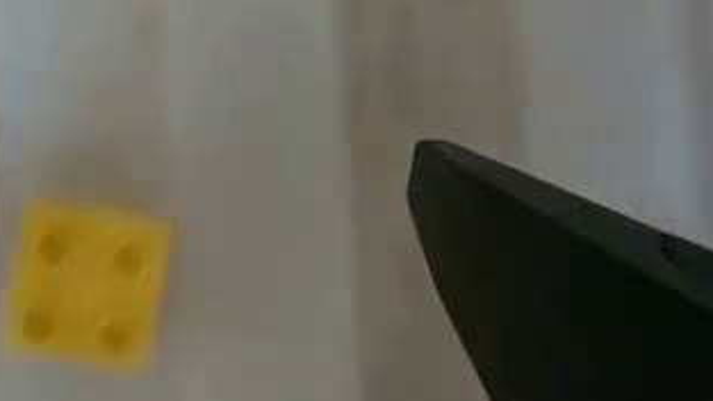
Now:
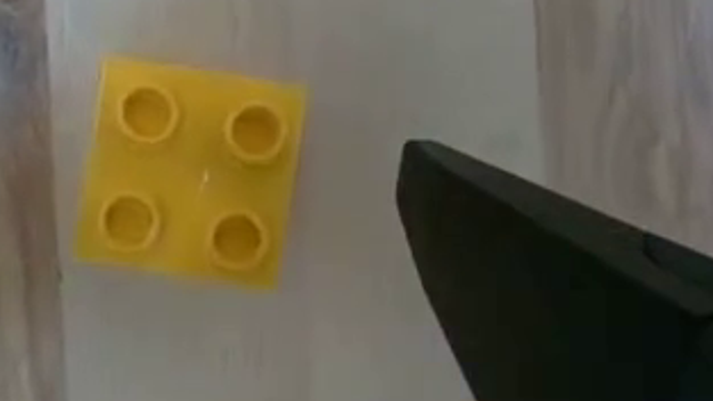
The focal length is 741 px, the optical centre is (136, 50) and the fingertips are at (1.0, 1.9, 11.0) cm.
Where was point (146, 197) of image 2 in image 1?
[53, 308]
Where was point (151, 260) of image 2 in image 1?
[58, 352]
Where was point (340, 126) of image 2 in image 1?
[201, 251]
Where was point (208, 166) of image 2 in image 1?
[97, 287]
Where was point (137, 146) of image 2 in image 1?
[48, 273]
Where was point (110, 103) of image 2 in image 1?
[30, 241]
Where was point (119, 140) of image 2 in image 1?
[35, 267]
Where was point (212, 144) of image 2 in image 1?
[102, 270]
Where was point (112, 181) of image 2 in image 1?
[29, 297]
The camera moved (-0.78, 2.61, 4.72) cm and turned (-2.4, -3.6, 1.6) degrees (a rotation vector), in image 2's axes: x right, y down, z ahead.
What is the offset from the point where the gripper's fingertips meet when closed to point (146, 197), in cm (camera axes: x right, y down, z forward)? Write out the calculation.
Match in image 1: (53, 308)
Lens distortion: small
Without the rotation = (53, 308) rotated by (2.4, 3.6, -1.6) degrees = (107, 274)
Disparity in y = 274 - 197 = 77 px
Pixels from centre = 274 - 50 = 224 px
Depth = (focal length × move down - pixels from centre × move ahead) / disparity = (741 × 2.61 - 224 × 4.72) / 77 = (1934.01 - 1057.28) / 77 = 876.73 / 77 = 11.4 cm
Right of the camera = (x - centre x) × depth / focal length = (146 - 136) × 11.4 / 741 = 0.2 cm
Down from the camera = (y - centre y) × depth / focal length = (197 - 50) × 11.4 / 741 = 2.3 cm
Offset = (right, down, depth) - fingertips = (0.2, 2.3, 11.4) - (1.0, 1.9, 11.0) = (-0.8, 0.4, 0.4) cm
Between the fingers? yes
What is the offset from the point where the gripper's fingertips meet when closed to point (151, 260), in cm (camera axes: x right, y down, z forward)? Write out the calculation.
Match in image 1: (58, 352)
Lens distortion: small
Without the rotation = (58, 352) rotated by (2.4, 3.6, -1.6) degrees = (114, 317)
Disparity in y = 317 - 260 = 57 px
Pixels from centre = 317 - 50 = 267 px
Depth = (focal length × move down - pixels from centre × move ahead) / disparity = (741 × 2.61 - 267 × 4.72) / 57 = (1934.01 - 1260.24) / 57 = 673.77 / 57 = 11.8 cm
Right of the camera = (x - centre x) × depth / focal length = (151 - 136) × 11.8 / 741 = 0.2 cm
Down from the camera = (y - centre y) × depth / focal length = (260 - 50) × 11.8 / 741 = 3.3 cm
Offset = (right, down, depth) - fingertips = (0.2, 3.3, 11.8) - (1.0, 1.9, 11.0) = (-0.8, 1.4, 0.8) cm
Between the fingers? maybe
